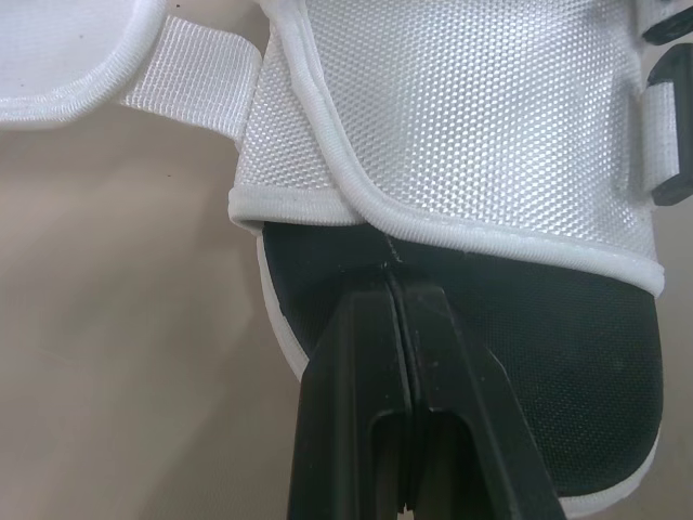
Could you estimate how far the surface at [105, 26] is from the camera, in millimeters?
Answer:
100 mm
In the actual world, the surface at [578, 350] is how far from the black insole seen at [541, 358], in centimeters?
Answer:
0.8 cm
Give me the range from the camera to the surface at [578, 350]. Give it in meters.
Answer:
0.087 m
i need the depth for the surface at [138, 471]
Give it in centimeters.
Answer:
9.3 cm
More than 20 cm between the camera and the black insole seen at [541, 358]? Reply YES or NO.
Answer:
NO
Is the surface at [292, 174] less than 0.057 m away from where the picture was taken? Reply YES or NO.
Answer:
NO
